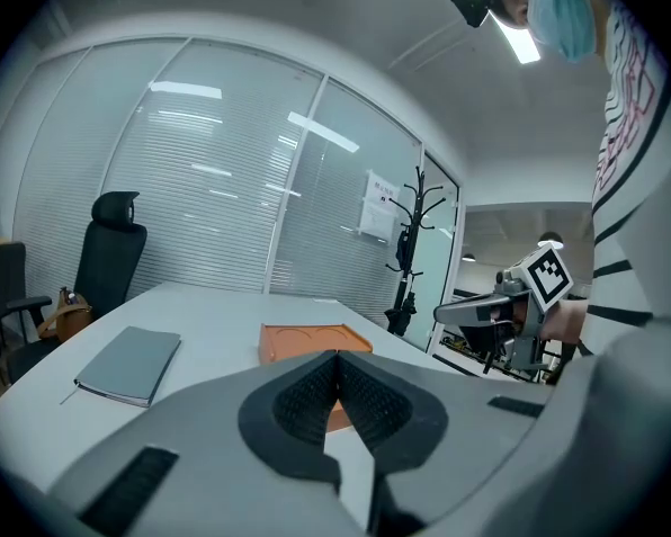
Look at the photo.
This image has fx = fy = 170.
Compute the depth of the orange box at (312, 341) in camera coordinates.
38.0 centimetres
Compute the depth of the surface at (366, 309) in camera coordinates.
132.4 centimetres
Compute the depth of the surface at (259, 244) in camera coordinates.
89.8 centimetres
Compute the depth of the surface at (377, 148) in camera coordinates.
118.7 centimetres
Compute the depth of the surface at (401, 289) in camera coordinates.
110.5 centimetres
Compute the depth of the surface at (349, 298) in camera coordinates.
123.0 centimetres
